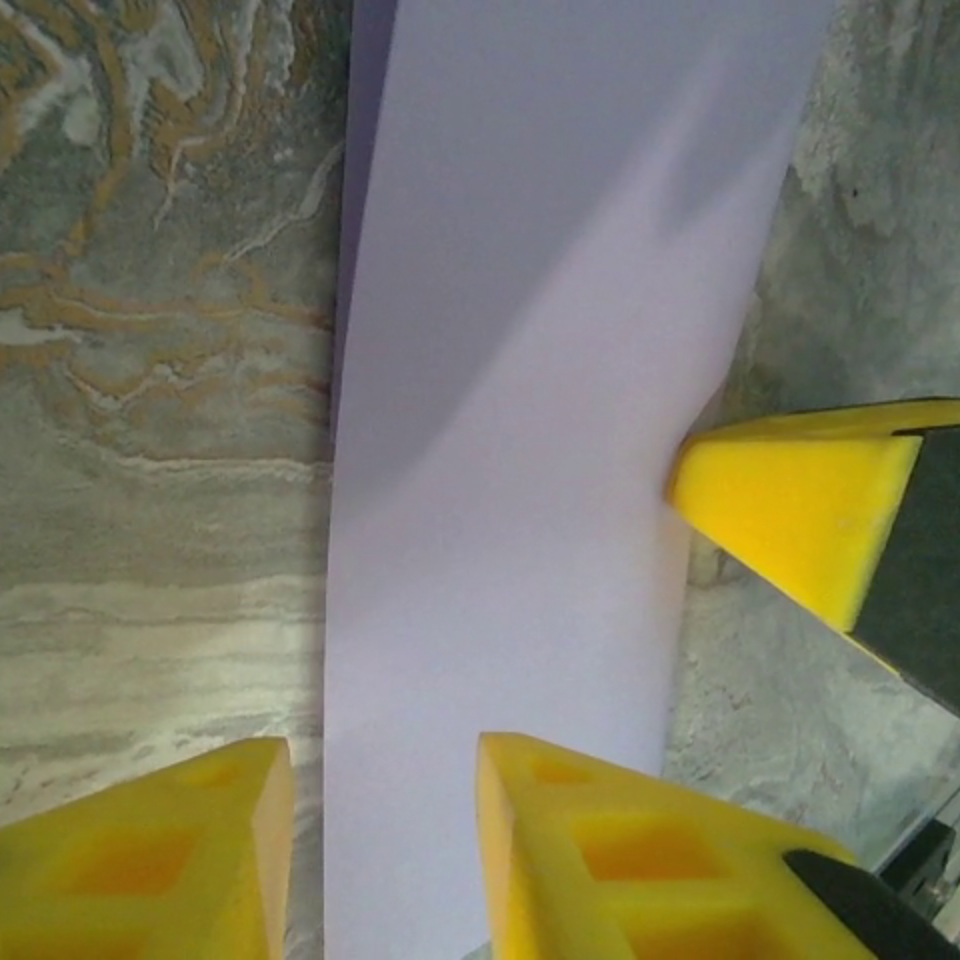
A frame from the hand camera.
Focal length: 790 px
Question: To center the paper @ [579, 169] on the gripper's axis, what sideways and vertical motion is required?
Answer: 0.031 meters to the right, 0.063 meters up

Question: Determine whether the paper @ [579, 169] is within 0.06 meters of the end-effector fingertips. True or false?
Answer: false

